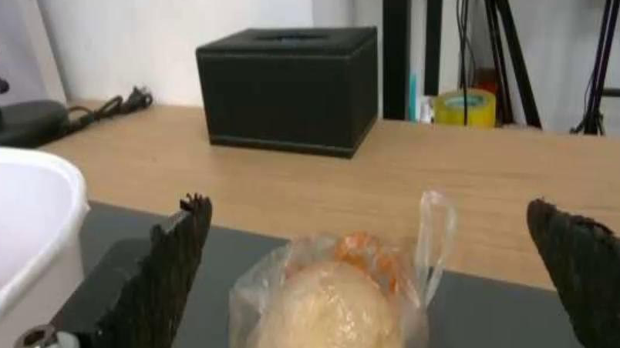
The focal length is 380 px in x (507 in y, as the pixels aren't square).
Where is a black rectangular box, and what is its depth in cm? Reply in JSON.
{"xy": [292, 90], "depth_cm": 43.1}
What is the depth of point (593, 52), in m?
2.236
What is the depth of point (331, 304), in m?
0.176
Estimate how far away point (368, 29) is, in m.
0.480
